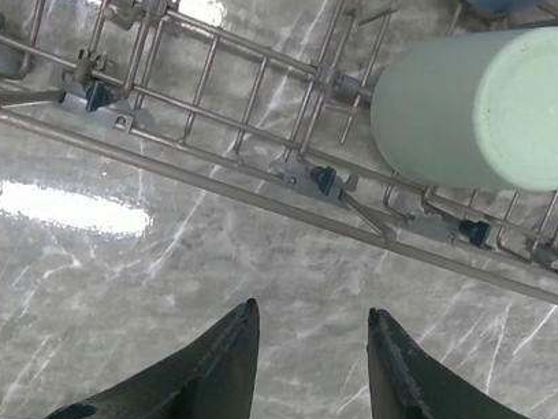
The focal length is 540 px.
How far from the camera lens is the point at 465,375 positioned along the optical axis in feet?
1.37

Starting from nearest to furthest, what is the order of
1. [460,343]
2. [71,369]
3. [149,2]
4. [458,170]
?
[458,170], [149,2], [71,369], [460,343]

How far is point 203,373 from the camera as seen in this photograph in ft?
0.31

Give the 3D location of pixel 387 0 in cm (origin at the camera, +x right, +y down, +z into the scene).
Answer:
(7.0, -13.3, 34.9)

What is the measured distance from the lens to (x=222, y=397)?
0.339 ft

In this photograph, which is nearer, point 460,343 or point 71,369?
point 71,369

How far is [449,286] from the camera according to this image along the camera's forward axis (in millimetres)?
399

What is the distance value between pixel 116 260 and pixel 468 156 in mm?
243

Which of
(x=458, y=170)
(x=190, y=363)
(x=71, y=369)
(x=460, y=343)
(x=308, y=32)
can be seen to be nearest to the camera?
(x=190, y=363)

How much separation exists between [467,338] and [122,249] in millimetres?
268

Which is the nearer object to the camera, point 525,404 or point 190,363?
point 190,363

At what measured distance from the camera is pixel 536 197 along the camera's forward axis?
39.0 centimetres

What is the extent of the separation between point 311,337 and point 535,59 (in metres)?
0.26

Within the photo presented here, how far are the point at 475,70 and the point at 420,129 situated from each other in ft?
0.16

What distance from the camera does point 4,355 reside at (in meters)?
0.36

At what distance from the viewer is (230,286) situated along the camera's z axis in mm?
375

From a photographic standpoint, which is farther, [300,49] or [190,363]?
[300,49]

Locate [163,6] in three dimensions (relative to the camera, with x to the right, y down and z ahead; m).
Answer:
(-0.065, -0.114, 0.321)

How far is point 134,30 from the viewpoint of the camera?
1.096 ft

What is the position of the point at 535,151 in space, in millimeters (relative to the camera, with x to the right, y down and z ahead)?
(97, -22, 196)

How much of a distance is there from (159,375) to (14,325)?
31.1 cm

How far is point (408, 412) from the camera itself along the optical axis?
7.4cm

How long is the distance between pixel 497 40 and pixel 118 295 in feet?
0.92
